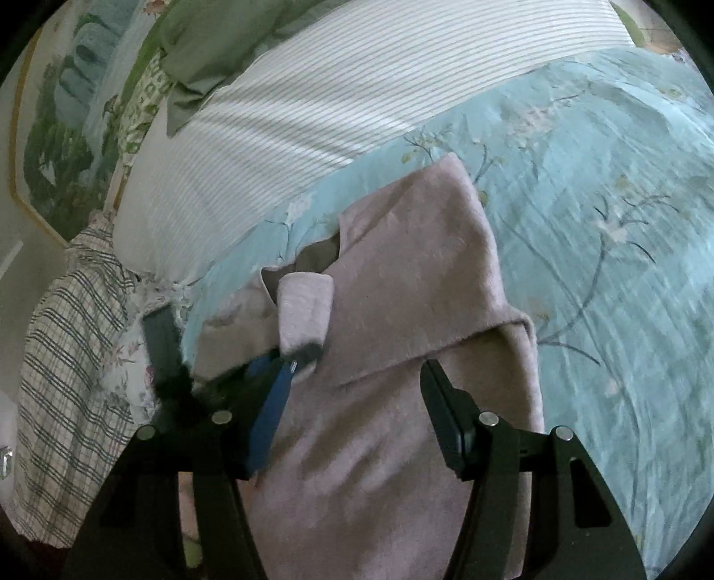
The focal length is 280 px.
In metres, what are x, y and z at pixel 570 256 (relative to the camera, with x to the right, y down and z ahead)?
(0.149, -0.026, 0.148)

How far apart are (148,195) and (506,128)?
2.262 feet

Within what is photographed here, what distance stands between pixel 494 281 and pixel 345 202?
28.5 cm

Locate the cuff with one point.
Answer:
(306,307)

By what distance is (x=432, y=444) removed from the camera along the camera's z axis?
14.8cm

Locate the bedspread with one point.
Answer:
(602, 200)

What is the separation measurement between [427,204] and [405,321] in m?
0.122

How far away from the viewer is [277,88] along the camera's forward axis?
34.5cm

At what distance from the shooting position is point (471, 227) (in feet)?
0.700

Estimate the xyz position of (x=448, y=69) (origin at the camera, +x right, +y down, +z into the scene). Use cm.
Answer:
(14.6, -35.7, 30.8)

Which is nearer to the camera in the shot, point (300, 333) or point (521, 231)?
point (521, 231)

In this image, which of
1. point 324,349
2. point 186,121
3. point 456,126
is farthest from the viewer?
point 186,121

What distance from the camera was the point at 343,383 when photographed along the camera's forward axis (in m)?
0.240

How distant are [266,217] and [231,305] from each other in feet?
0.624

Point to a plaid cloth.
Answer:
(67, 357)

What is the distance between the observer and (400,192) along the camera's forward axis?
0.963 feet

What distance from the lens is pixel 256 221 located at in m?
0.540

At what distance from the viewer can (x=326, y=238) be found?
378 millimetres

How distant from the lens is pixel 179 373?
0.165 metres

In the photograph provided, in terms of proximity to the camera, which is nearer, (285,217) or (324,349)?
(324,349)
